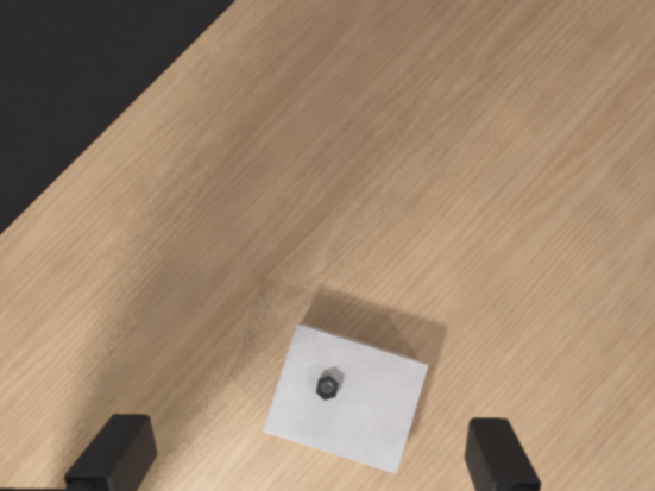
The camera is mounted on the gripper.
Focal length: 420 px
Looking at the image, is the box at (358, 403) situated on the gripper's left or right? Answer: Right
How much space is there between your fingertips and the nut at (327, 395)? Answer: 28.6 centimeters
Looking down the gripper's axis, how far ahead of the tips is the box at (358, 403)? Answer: 24.1 centimeters
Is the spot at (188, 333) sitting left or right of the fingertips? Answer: Left
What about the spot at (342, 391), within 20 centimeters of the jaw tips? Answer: No
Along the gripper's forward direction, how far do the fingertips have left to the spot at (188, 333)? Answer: 30.4 centimeters
